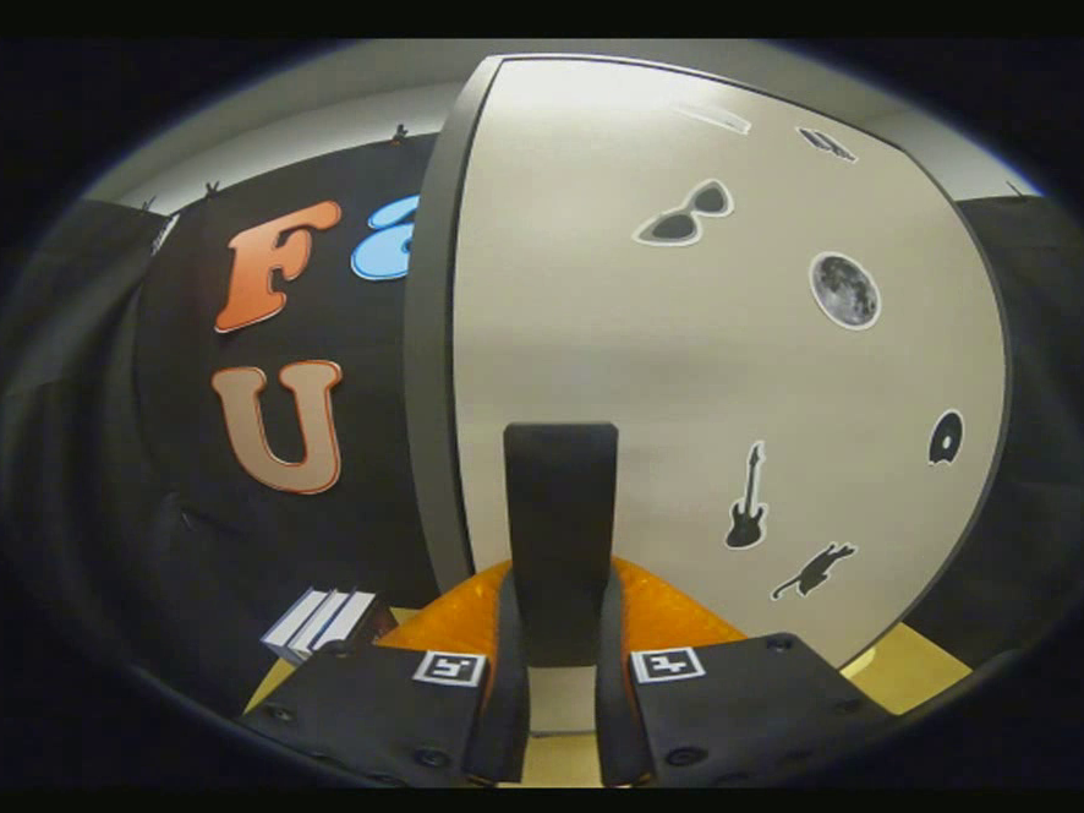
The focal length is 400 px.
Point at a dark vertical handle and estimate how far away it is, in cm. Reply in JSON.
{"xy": [559, 454], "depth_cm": 11.0}
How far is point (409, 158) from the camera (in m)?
0.589
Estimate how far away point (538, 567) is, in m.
0.117
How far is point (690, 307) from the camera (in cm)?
14.2
